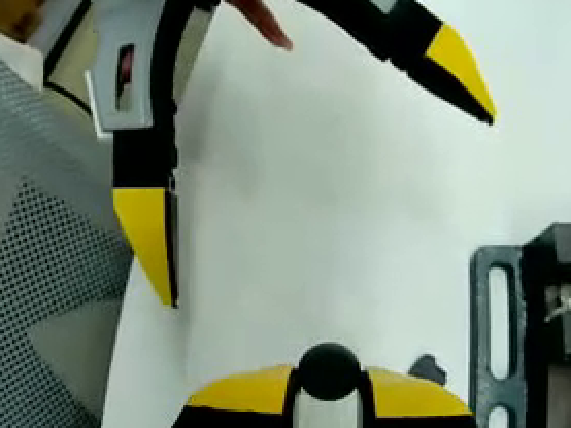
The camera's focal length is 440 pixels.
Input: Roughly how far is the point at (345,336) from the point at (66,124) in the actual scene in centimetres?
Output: 18.5
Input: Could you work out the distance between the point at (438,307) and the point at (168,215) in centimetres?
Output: 13.5
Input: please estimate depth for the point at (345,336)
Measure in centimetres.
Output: 20.7
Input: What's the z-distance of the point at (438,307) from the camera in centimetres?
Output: 20.5
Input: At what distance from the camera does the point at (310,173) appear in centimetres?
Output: 24.8
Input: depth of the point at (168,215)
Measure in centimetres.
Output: 15.9
